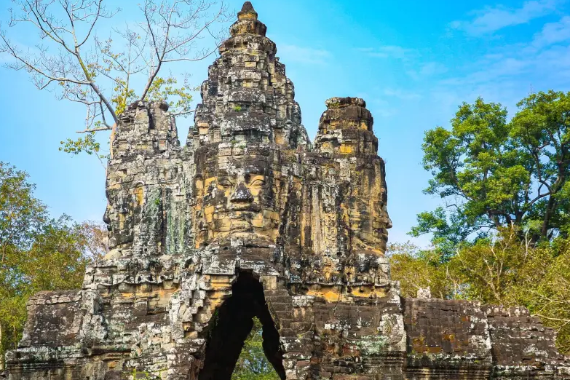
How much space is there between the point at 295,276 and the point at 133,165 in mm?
4139

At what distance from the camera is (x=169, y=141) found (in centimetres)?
1905

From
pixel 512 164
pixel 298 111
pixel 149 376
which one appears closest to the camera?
pixel 149 376

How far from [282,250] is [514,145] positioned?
53.6 ft

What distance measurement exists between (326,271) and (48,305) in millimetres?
5383

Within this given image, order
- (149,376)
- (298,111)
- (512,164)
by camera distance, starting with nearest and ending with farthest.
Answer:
(149,376) < (298,111) < (512,164)

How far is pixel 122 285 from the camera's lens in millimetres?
17646

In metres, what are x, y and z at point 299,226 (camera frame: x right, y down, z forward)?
(0.27, 0.69, 17.79)

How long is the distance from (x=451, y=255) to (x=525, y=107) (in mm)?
5493

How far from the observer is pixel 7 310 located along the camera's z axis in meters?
25.8

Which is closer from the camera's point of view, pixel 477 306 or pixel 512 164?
pixel 477 306

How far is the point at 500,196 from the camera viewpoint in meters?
29.6

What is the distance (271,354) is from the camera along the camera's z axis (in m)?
20.3

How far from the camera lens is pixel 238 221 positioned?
1702cm

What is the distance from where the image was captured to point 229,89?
18.5 meters

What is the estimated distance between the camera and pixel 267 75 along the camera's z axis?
18763mm

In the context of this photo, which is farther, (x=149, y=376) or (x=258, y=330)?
(x=258, y=330)

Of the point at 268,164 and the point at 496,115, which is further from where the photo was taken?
the point at 496,115

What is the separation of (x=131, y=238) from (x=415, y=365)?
19.4 ft

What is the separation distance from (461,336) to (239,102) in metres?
6.05

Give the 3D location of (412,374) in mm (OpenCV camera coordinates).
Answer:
(2289, 3316, 17003)

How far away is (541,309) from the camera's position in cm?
2195

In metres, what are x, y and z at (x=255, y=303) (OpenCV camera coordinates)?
(-0.60, 2.32, 19.32)
